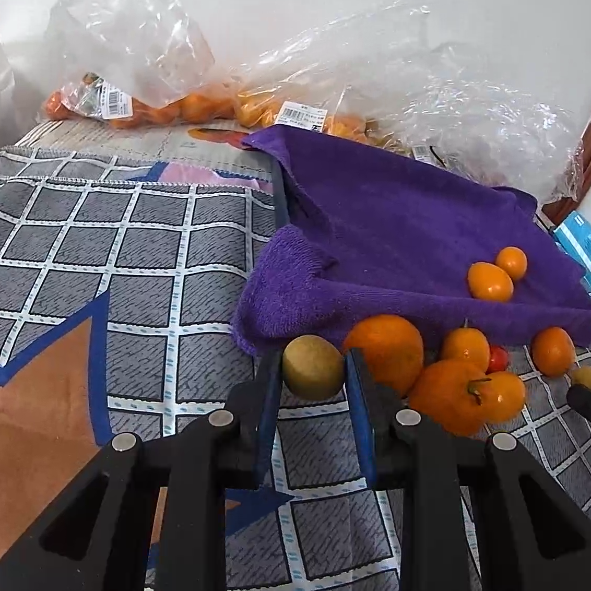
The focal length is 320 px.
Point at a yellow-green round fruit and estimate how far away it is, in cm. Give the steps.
Location: (313, 367)
Edges: (313, 335), (313, 400)
Size in pixels = 400 - 335 = 65 px
Actual size ≈ 2.4 cm
Depth = focal length · actual size / size in pixels = 320 · 2.4 / 65 = 11.8 cm
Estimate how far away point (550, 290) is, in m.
0.286
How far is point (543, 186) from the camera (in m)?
0.457
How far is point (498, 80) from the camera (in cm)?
40.7
